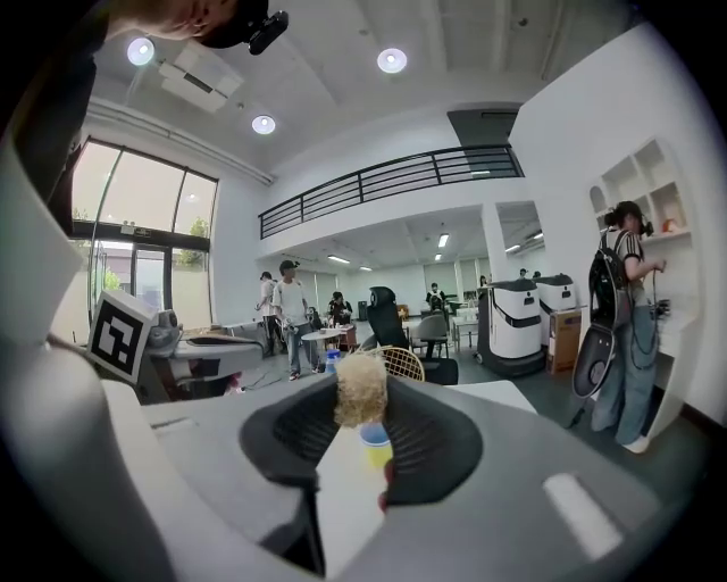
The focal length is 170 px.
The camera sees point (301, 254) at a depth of 16.9 feet.
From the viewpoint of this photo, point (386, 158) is 10.2 feet away.
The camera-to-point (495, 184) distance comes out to 7.3 feet.
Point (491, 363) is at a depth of 5.6 feet.
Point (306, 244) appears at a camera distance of 12.2 feet.
